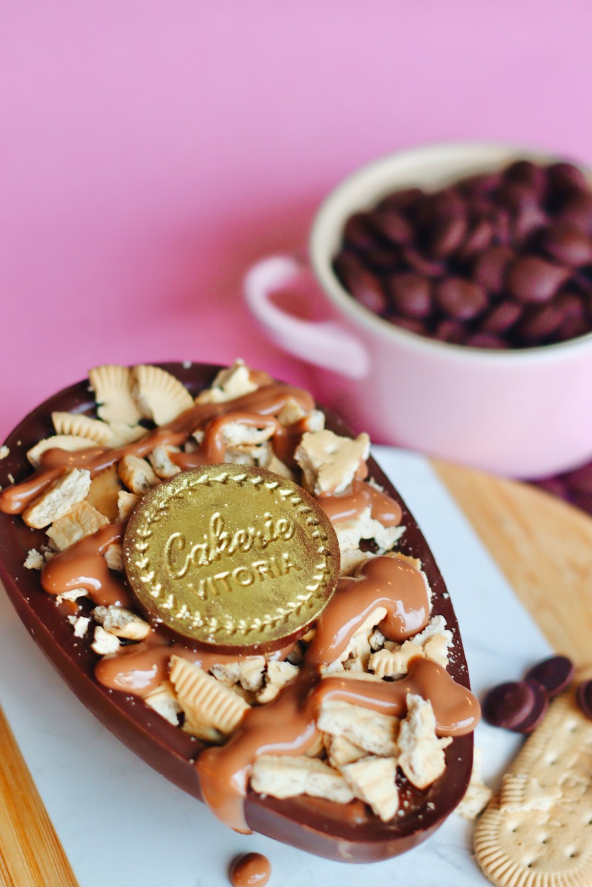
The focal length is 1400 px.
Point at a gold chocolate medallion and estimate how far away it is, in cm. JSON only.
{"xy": [232, 557], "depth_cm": 29.4}
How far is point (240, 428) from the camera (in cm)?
31.9
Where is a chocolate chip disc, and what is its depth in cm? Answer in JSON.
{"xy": [508, 704], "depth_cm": 33.5}
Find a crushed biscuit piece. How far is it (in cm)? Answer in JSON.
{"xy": [298, 778], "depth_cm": 26.7}
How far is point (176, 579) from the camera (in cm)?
28.9
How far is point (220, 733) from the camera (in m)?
0.276
